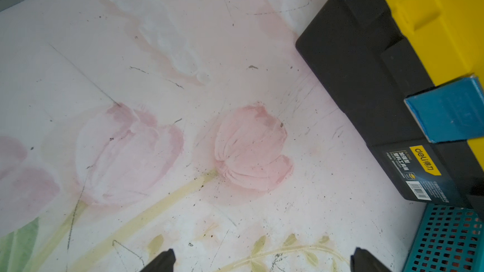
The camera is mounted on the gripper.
[request] How long is a straight line from the fingertips to the basket at pixel column 445, row 269? Use meters.
[reply] Estimated at 0.342m.
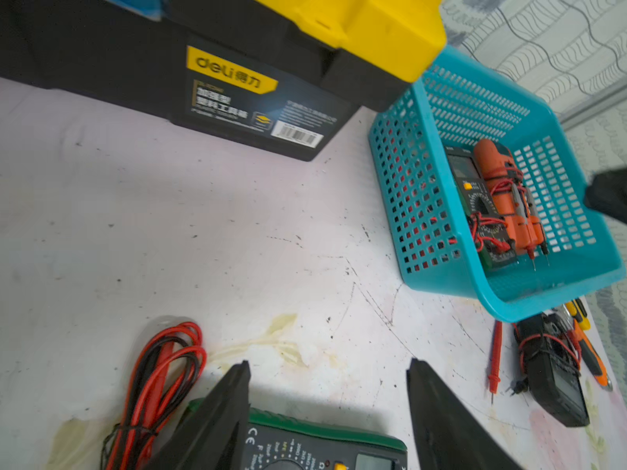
[request] How long is a straight line from the fingertips to the multimeter at pixel column 477, row 201? Use meters.
[reply] Estimated at 0.336m.
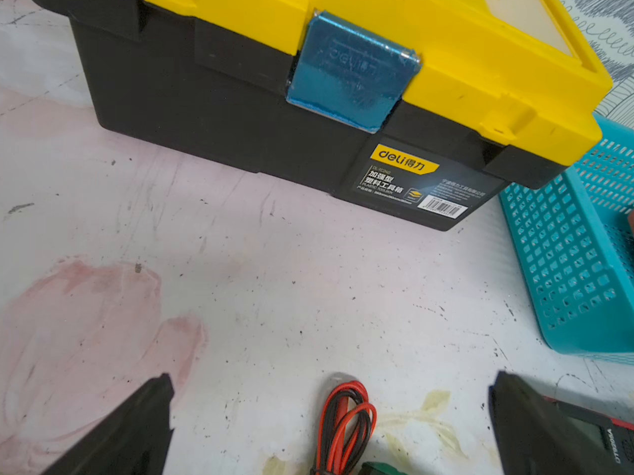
[request] How long is a straight line from the fingertips to the toolbox at pixel column 335, row 51? Use meters.
[reply] Estimated at 0.158m.
